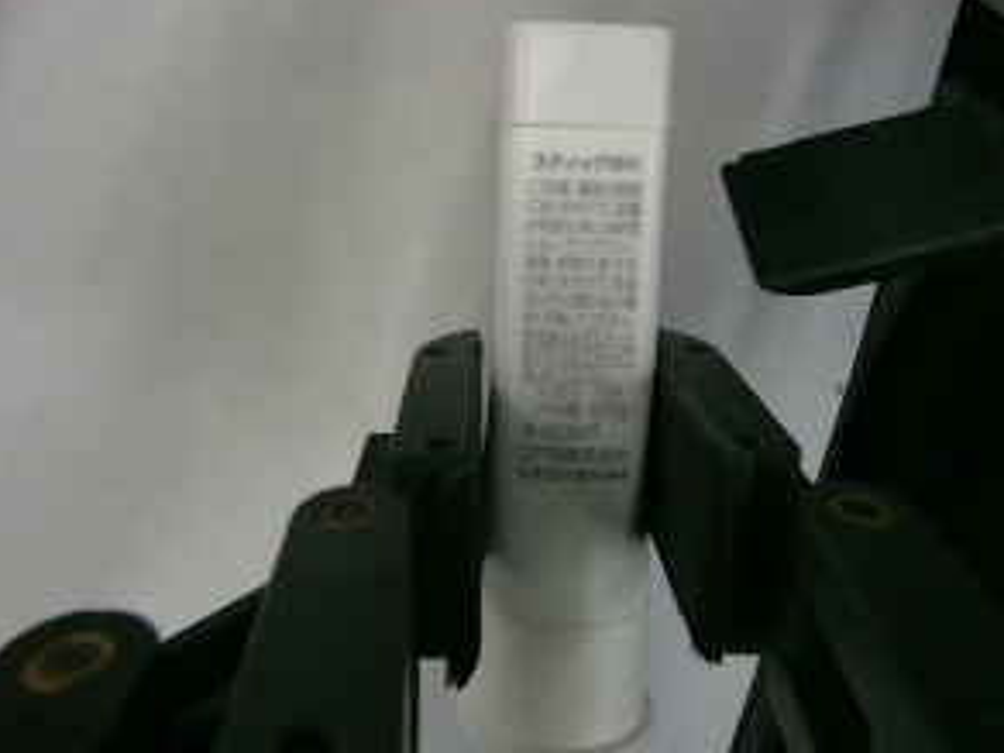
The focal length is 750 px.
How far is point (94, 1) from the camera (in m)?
0.15
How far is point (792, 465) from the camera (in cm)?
6.4
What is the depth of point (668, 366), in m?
0.08
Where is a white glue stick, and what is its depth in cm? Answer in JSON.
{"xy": [555, 689], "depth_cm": 8.6}
